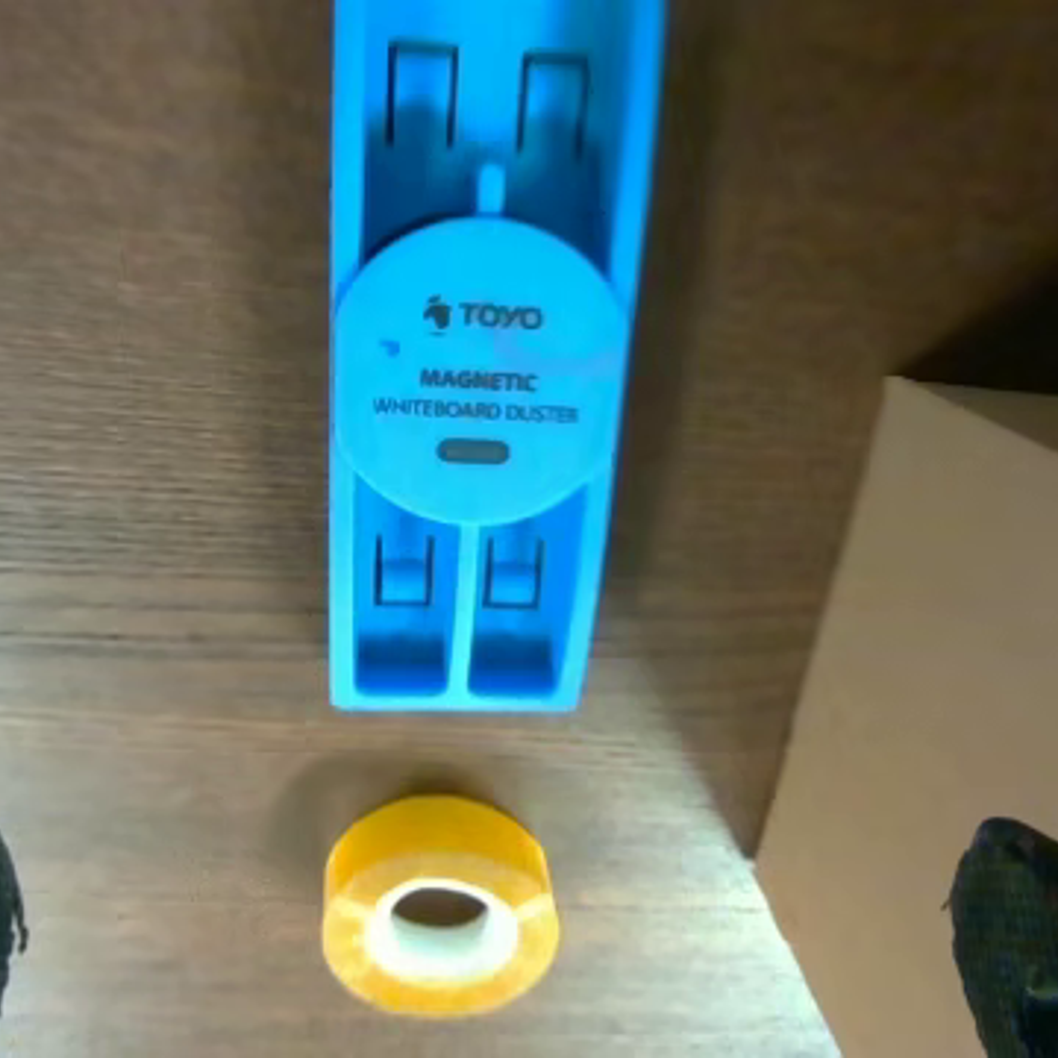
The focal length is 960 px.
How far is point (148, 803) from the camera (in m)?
0.228
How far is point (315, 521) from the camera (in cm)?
20.5
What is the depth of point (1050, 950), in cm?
8.0
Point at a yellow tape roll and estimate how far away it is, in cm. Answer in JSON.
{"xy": [430, 850], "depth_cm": 21.8}
